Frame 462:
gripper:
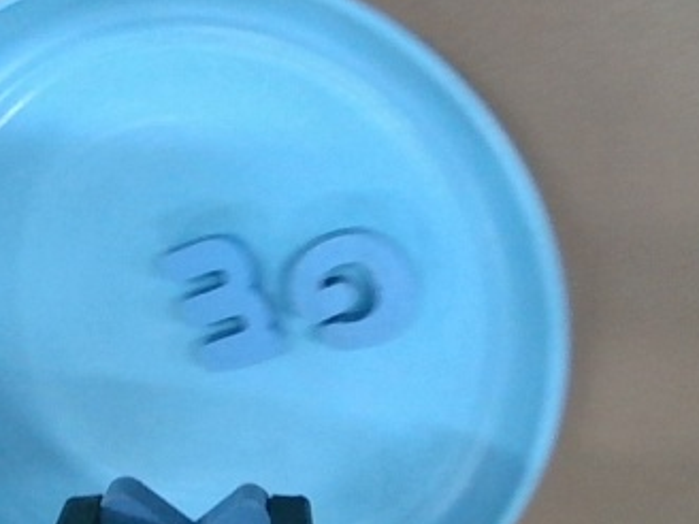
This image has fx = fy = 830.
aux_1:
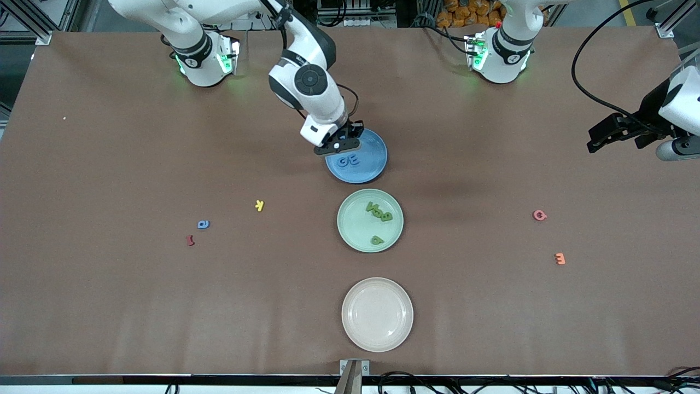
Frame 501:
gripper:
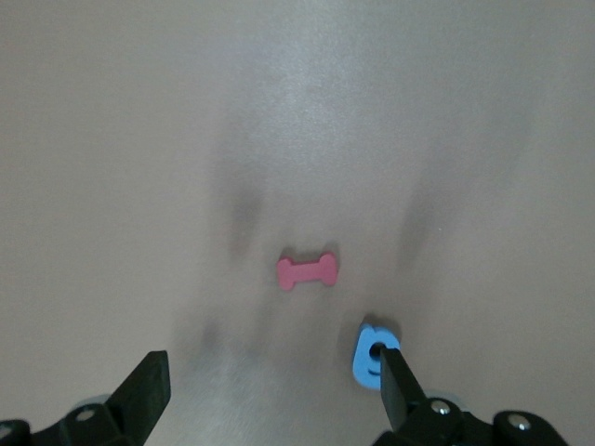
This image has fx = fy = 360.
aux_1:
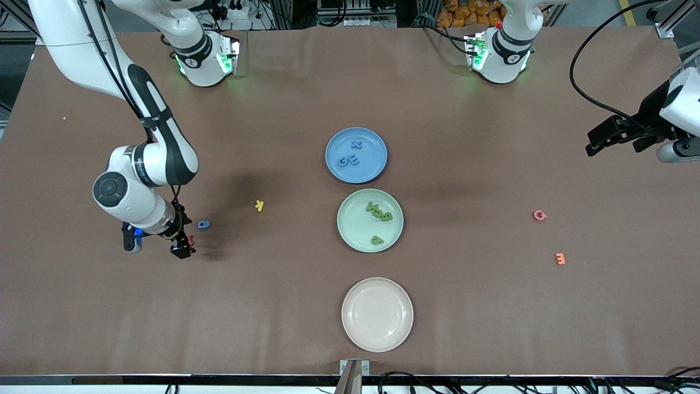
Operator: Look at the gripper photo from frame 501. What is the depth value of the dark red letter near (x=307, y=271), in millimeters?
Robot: 195 mm
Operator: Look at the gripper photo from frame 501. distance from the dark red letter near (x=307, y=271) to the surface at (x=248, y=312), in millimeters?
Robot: 44 mm
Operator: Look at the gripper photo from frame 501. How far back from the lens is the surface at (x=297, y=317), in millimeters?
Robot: 207 mm
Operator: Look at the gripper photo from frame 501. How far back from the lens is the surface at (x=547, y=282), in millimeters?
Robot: 196 mm
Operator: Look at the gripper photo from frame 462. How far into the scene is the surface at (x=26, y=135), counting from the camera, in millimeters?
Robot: 225 mm
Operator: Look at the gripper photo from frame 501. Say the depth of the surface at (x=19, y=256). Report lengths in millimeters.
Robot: 211 mm
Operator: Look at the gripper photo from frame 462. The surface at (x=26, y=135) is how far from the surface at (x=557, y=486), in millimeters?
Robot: 184 mm
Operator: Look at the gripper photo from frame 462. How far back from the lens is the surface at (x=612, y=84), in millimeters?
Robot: 223 mm
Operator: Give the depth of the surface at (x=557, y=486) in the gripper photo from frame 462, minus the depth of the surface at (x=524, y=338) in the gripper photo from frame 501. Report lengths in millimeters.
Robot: 51 mm
